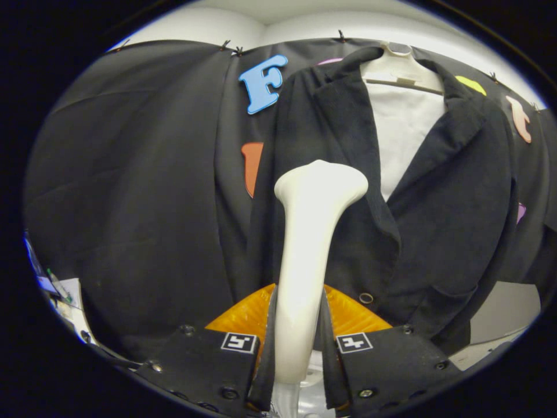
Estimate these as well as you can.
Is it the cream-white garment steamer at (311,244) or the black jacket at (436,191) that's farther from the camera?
black jacket
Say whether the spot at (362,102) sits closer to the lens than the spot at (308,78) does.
yes
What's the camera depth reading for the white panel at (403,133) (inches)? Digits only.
6.7
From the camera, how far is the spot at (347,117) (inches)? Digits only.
7.2
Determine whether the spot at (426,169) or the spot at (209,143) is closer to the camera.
spot at (426,169)
